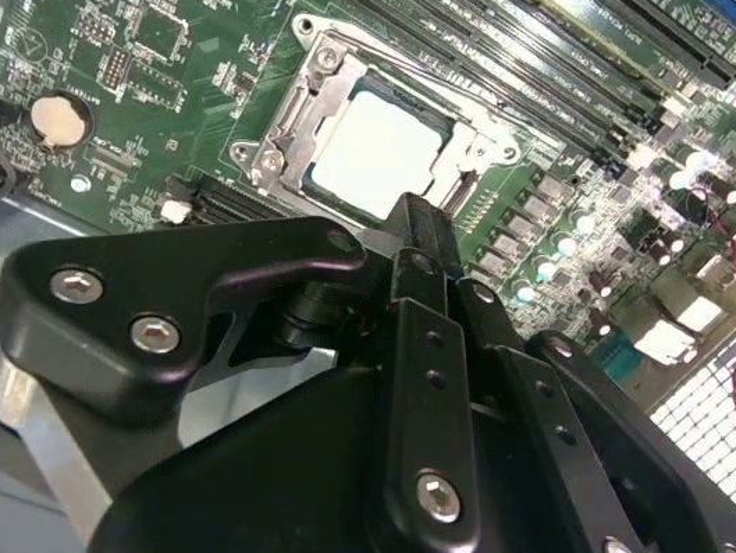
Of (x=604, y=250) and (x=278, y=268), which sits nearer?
(x=278, y=268)

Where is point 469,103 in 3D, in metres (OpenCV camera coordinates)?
(0.041, -0.069, 0.216)

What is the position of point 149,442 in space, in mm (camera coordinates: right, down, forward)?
(-27, 21, 70)

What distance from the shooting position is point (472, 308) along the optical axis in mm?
118

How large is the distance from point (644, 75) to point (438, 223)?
0.400 feet

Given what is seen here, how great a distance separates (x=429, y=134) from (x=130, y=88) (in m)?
0.119

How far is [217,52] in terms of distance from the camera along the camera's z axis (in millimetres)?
208

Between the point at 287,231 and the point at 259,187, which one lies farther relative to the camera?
the point at 259,187

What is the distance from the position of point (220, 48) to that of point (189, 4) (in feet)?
0.058

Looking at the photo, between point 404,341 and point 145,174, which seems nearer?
point 404,341

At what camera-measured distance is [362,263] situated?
11.3 centimetres

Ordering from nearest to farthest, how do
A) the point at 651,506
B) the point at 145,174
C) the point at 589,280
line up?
the point at 651,506, the point at 145,174, the point at 589,280

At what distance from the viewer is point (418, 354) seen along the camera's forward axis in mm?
87

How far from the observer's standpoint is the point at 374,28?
20.2 cm

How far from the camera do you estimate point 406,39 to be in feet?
0.667

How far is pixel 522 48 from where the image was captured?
8.05 inches

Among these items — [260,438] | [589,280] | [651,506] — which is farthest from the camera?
[589,280]

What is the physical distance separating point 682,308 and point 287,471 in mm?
225

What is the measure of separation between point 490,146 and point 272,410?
175 millimetres

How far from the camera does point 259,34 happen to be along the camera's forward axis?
0.670 feet

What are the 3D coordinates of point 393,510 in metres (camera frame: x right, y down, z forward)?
(0.003, 0.026, 0.061)

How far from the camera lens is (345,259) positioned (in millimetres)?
109

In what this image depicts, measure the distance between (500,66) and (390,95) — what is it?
0.143ft
